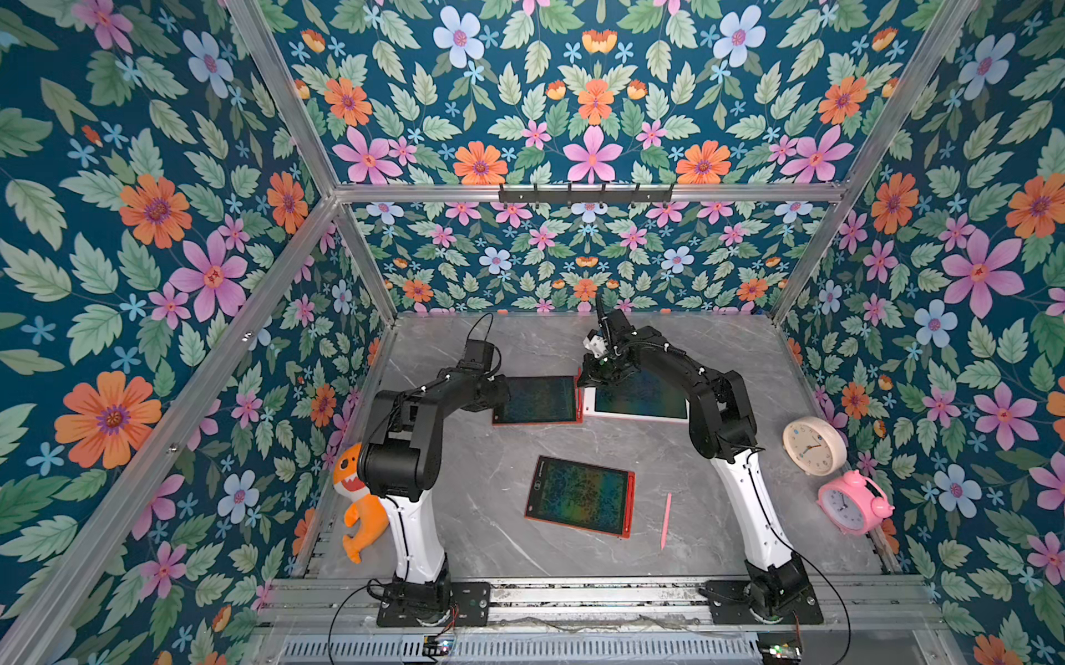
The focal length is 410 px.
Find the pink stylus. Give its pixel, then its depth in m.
(665, 523), 0.845 m
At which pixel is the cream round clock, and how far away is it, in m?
(815, 446), 0.871 m
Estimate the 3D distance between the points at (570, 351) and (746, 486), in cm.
59.3
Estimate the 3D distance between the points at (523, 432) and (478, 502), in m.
0.19
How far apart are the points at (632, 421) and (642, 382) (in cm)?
12.2
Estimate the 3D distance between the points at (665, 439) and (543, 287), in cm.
55.0
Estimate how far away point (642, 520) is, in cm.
85.3
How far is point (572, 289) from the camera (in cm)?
119.8
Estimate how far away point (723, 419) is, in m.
0.65
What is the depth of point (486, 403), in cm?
89.4
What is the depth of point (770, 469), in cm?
92.7
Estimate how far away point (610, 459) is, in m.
0.95
